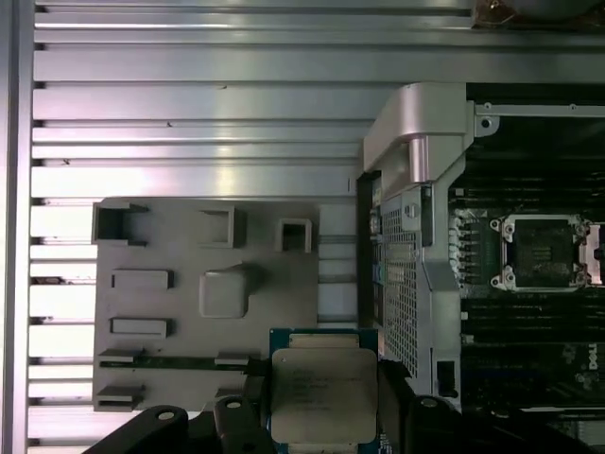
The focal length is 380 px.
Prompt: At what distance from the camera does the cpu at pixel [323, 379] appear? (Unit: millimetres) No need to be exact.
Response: about 151 millimetres

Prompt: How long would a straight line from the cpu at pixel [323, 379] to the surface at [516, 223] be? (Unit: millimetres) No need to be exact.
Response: about 300 millimetres

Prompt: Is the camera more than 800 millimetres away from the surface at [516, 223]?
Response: no

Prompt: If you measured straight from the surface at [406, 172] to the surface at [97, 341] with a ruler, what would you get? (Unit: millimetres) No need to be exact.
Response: about 329 millimetres

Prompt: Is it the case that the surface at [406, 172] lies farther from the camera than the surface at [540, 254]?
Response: no

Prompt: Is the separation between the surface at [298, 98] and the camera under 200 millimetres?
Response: no

